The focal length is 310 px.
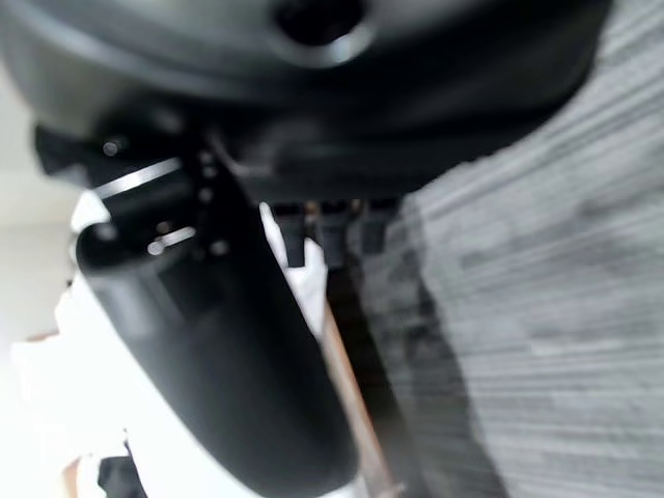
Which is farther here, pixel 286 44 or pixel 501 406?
pixel 501 406

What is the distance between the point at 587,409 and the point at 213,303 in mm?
876

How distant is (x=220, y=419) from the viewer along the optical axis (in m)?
0.064

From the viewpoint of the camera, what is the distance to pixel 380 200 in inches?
4.62

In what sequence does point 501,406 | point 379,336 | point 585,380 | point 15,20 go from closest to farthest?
point 15,20
point 585,380
point 501,406
point 379,336

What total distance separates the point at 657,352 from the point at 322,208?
74.1 cm

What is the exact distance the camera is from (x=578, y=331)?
63.7 cm

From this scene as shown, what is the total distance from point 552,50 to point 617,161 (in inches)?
26.77

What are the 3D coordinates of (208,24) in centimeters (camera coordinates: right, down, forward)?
(-1.5, -2.9, 3.9)

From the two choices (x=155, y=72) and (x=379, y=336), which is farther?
(x=379, y=336)

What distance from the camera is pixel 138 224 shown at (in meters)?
0.056

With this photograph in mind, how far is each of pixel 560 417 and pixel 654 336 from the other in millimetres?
273

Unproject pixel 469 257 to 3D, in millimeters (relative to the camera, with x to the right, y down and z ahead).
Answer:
(347, -4, 782)

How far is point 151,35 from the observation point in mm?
39

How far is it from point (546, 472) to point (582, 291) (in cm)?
47.3

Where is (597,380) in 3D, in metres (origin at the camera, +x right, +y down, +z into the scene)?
(0.539, 0.245, 0.630)

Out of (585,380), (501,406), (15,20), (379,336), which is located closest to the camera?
(15,20)

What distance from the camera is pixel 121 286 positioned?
0.183 feet

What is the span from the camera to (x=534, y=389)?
0.731 meters

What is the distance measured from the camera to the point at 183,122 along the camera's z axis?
50 mm

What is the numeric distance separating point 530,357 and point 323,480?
0.812 metres

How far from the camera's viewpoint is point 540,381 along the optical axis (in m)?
0.717

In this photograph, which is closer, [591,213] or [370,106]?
[370,106]
